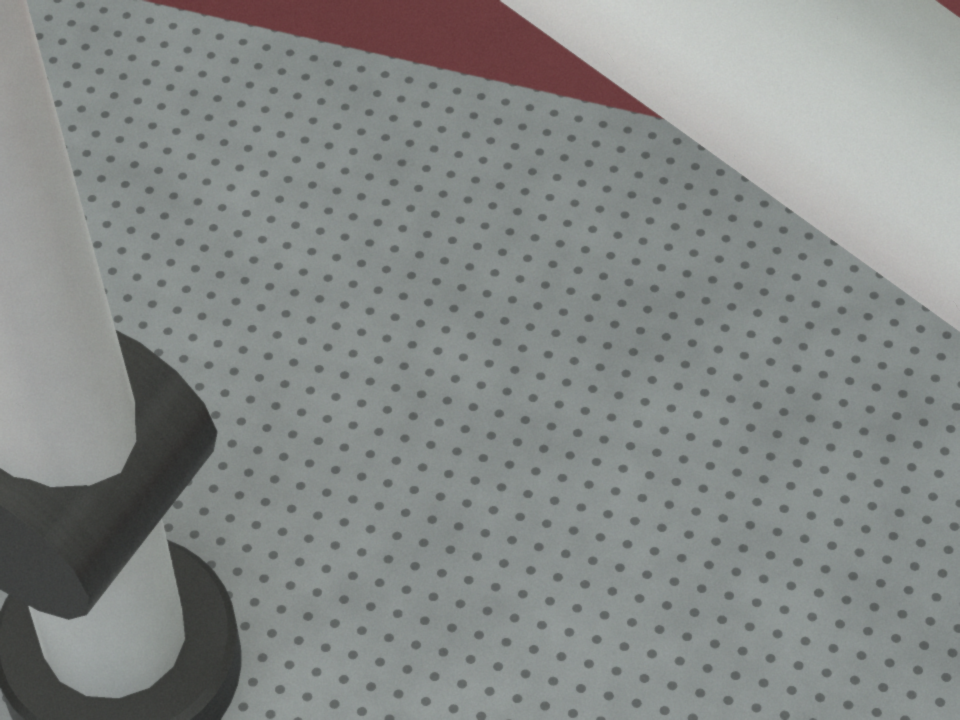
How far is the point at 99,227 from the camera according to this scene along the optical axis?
1613 millimetres

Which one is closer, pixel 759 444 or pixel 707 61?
pixel 707 61

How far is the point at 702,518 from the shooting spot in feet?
4.935

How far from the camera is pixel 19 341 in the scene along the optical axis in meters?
1.170

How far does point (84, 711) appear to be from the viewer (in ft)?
4.634

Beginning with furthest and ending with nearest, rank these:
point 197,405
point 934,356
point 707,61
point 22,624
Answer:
point 934,356 → point 22,624 → point 197,405 → point 707,61

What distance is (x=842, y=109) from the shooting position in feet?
2.546

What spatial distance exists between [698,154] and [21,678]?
1.569 ft

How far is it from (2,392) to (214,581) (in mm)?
276

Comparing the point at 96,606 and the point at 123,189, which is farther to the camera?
the point at 123,189

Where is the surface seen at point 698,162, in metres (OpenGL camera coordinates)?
(0.120, 0.108, -1.629)

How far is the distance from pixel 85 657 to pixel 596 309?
35.3 cm

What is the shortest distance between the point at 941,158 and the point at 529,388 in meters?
0.783

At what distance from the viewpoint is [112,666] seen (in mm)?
1390

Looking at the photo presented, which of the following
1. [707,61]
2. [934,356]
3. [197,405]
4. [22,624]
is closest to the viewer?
[707,61]

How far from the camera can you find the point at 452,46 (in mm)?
2868

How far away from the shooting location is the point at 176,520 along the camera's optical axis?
1510 millimetres

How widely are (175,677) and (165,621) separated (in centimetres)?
4.2

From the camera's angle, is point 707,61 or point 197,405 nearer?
point 707,61

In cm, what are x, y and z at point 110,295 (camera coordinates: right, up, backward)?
(-19.7, 3.4, -158.8)

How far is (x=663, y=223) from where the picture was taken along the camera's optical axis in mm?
1606

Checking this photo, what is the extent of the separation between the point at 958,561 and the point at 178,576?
1.273 feet

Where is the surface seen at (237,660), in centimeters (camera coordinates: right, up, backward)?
(-11.8, -14.6, -144.5)
